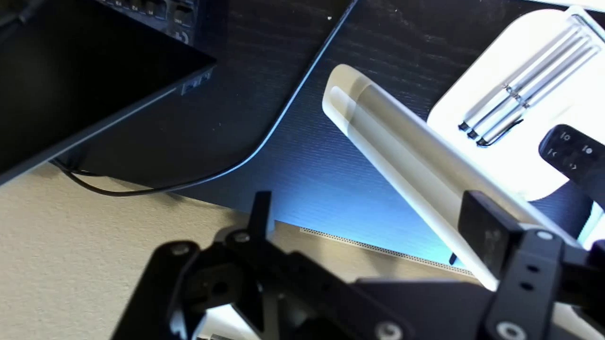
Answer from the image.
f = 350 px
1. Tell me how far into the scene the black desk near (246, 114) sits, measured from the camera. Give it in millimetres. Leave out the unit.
452
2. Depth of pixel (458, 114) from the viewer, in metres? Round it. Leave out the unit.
0.39
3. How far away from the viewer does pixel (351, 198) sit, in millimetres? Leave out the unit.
482
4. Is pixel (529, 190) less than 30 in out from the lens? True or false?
True
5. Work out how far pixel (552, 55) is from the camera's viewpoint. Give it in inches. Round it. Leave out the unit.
14
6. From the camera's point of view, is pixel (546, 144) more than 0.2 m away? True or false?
True
